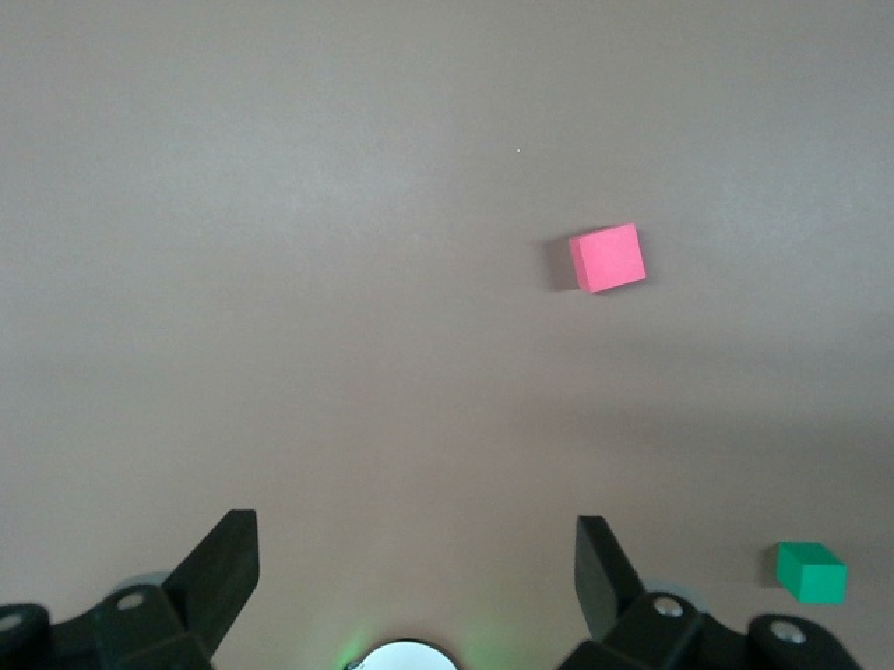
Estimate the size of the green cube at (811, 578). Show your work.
True size ≈ 6.8 cm
Edges: (811, 543), (811, 603)
Size in pixels = 603 - 543 = 60 px
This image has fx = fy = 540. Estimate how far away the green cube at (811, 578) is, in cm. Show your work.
Distance = focal length × true size / size in pixels = 540 × 6.8 / 60 = 61.2 cm
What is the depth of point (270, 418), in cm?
66.9
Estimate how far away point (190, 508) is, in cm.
69.5
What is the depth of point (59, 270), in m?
0.649
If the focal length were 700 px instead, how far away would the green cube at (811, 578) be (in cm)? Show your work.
Distance = focal length × true size / size in pixels = 700 × 6.8 / 60 = 79.3 cm
